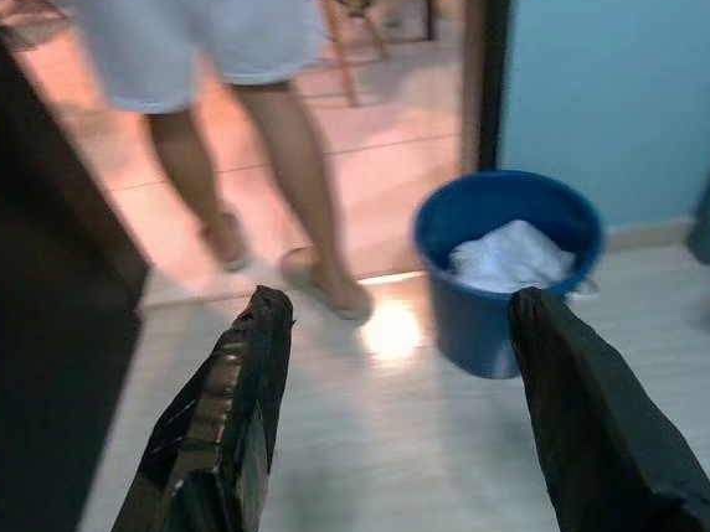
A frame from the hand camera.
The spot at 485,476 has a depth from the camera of 83 centimeters.
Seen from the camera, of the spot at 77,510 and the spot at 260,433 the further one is the spot at 77,510.
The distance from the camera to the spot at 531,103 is 83 centimeters.
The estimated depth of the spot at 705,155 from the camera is 92 centimeters.
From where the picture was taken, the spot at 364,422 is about 91 centimeters away.
